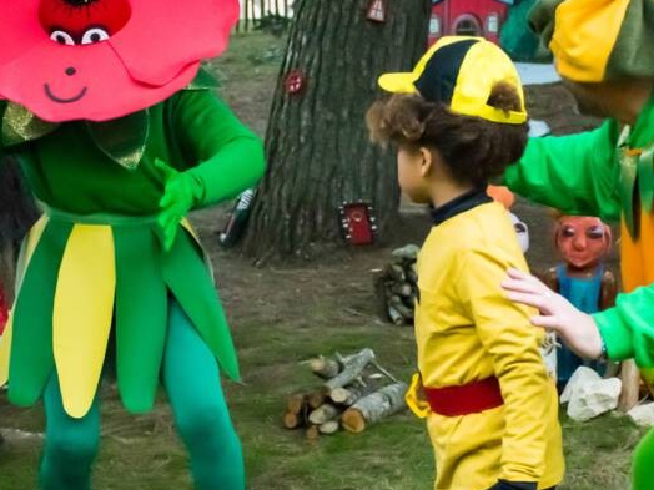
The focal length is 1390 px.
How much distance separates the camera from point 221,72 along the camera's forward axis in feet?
50.6

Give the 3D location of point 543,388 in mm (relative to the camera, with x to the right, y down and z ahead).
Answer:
(373, 247, 2392)

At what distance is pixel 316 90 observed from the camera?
783cm

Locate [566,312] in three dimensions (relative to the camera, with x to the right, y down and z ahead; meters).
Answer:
(0.32, 0.09, 1.86)

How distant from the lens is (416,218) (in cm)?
851

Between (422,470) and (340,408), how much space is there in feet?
2.22

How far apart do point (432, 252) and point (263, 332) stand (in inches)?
158

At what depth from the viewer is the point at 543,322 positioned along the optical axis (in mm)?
1866

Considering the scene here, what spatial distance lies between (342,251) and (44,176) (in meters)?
4.56

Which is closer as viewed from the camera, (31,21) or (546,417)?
(546,417)

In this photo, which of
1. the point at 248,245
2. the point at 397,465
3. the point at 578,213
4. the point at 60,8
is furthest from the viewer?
the point at 248,245

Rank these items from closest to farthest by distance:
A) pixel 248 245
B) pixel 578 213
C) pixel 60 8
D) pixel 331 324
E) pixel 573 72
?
pixel 573 72, pixel 578 213, pixel 60 8, pixel 331 324, pixel 248 245

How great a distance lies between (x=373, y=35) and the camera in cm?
774

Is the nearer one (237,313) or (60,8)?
(60,8)

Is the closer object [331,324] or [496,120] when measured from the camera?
[496,120]

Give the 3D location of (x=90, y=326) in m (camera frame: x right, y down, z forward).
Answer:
(-0.54, 0.19, 3.24)

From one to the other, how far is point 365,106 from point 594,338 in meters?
6.03

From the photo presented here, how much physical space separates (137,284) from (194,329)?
173mm

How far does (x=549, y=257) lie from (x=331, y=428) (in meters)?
2.94

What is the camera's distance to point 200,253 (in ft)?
11.1

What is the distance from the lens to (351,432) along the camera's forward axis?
5.00 m

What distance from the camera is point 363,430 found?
500 centimetres

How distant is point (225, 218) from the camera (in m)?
9.53
